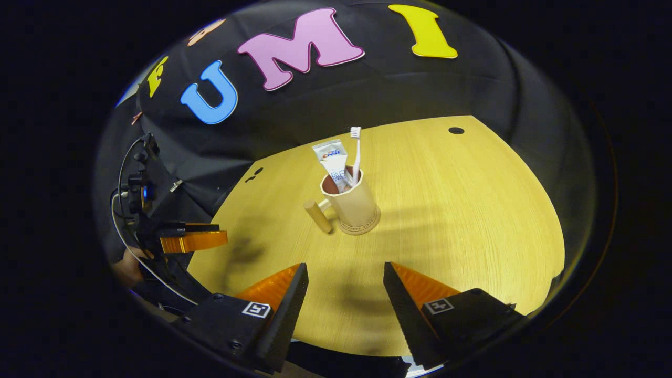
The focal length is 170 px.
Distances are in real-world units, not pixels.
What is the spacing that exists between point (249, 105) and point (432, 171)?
0.67 meters

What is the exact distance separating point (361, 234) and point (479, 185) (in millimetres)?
263

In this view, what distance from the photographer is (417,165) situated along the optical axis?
0.37 metres

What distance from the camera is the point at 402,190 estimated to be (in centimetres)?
33.2

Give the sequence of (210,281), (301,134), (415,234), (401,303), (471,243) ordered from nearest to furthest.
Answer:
1. (401,303)
2. (471,243)
3. (415,234)
4. (210,281)
5. (301,134)

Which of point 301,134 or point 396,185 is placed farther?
point 301,134

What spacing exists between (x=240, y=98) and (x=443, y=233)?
765 mm

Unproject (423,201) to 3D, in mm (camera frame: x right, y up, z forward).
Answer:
(161, -17, 288)

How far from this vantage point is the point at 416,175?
34.5 centimetres

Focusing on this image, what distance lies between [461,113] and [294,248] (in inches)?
29.27

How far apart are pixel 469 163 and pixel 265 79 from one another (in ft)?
2.18

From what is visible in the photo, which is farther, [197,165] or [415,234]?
[197,165]

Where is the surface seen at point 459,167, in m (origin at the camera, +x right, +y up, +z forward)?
(0.274, 0.067, 0.302)

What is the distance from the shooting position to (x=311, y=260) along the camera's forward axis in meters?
0.29

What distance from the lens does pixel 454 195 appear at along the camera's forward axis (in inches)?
10.35

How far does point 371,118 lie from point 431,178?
374 millimetres

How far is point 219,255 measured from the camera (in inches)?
16.55

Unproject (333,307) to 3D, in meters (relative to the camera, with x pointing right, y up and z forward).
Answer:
(-0.006, -0.199, 0.205)

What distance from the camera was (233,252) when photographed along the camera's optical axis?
0.40 meters

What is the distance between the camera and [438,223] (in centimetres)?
24.2

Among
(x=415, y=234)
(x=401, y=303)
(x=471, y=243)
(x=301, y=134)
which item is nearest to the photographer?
(x=401, y=303)

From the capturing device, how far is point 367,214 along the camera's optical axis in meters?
0.29

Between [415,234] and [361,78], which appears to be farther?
[361,78]
